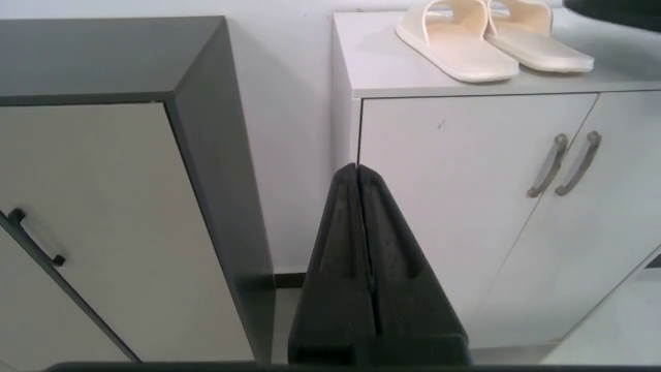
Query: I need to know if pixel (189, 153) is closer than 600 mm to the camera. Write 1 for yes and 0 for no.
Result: 1
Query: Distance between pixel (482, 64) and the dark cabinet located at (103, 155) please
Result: The dark cabinet located at (103, 155) lies at a distance from pixel (482, 64) of about 398 mm.
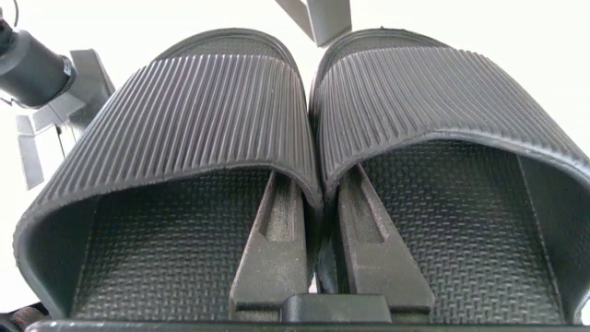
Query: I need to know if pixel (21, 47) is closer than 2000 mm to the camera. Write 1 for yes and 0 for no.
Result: 1
